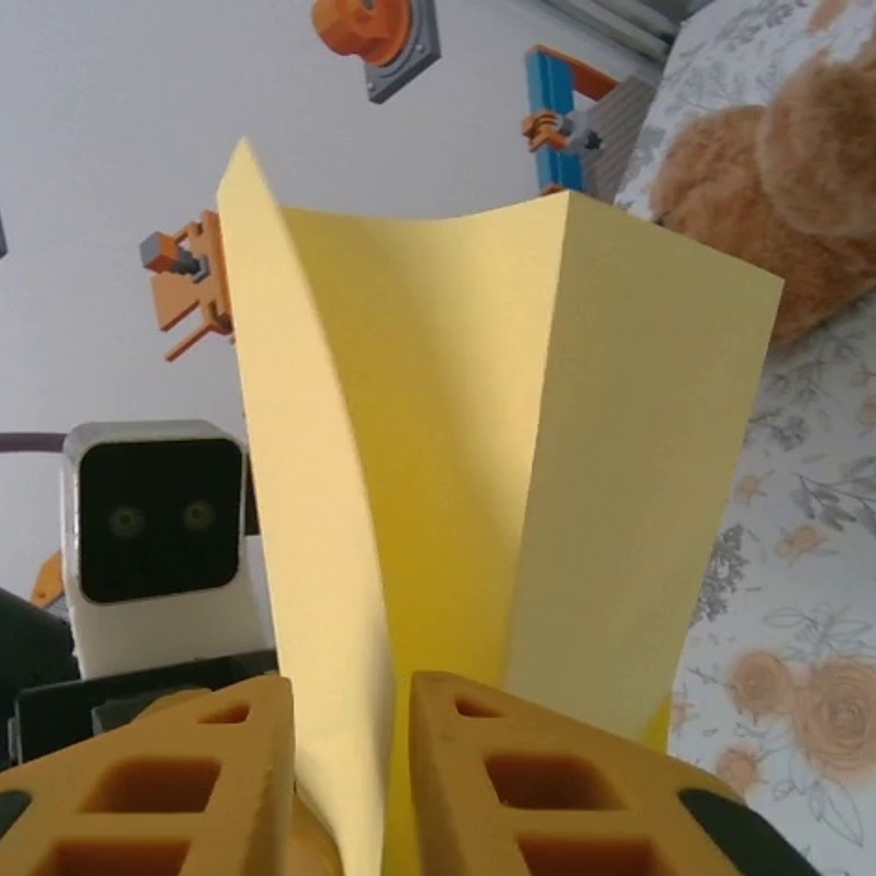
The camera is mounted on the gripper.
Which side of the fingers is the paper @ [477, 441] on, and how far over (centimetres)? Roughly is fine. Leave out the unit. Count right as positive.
+2
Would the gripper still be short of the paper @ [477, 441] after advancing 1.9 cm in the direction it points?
yes
